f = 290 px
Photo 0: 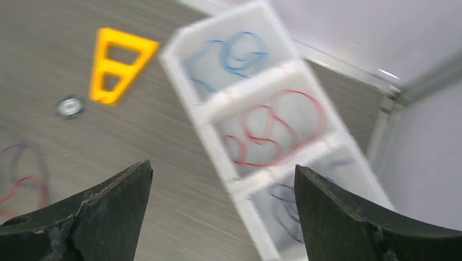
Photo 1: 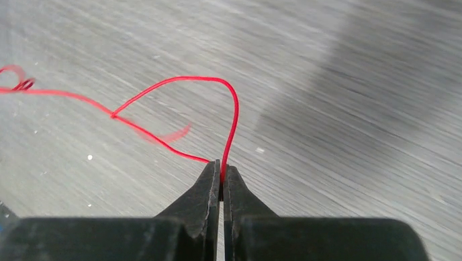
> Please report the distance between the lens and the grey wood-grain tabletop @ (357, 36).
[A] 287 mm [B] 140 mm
B
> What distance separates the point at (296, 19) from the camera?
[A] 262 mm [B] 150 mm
B
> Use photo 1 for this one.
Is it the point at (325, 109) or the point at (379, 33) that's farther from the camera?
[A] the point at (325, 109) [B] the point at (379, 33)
A
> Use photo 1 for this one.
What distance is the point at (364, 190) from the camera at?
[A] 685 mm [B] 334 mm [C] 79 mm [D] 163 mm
D
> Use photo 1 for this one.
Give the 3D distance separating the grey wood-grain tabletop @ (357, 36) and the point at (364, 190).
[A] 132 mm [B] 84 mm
B
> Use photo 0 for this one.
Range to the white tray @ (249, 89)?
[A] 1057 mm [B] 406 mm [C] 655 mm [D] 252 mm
B
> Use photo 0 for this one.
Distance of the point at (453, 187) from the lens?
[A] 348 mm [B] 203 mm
A
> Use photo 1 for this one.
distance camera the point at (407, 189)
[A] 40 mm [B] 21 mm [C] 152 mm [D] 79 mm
C
